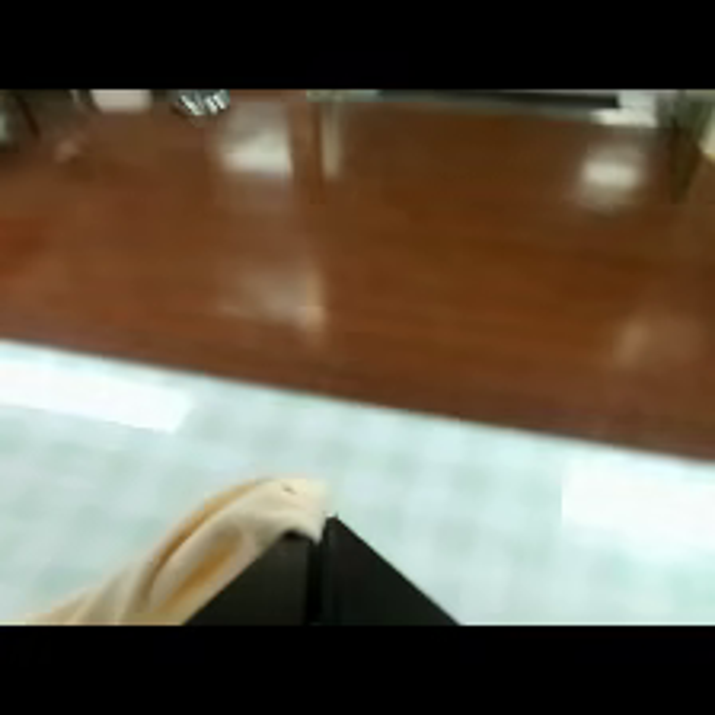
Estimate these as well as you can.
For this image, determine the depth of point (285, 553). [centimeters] 16.7 cm
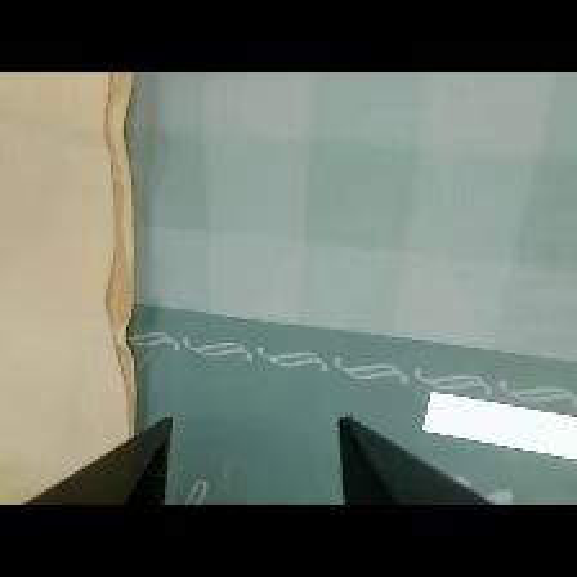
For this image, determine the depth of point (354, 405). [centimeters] 28.1 cm
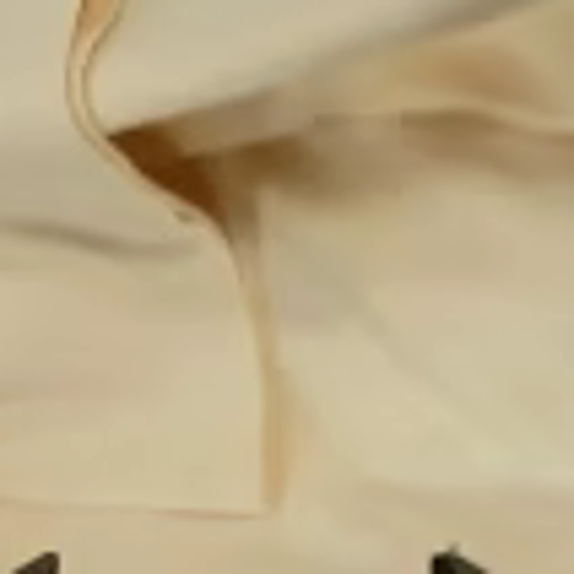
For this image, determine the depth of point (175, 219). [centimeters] 27.8 cm
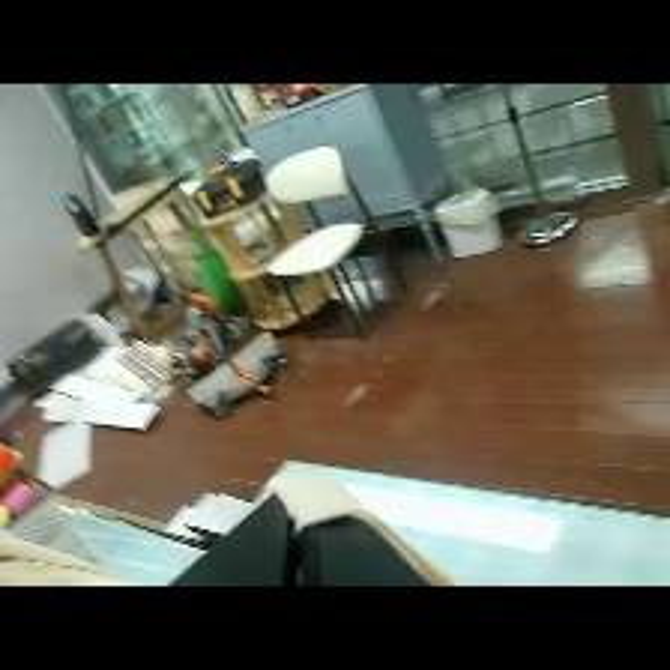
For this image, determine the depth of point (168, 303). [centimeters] 395.1 cm
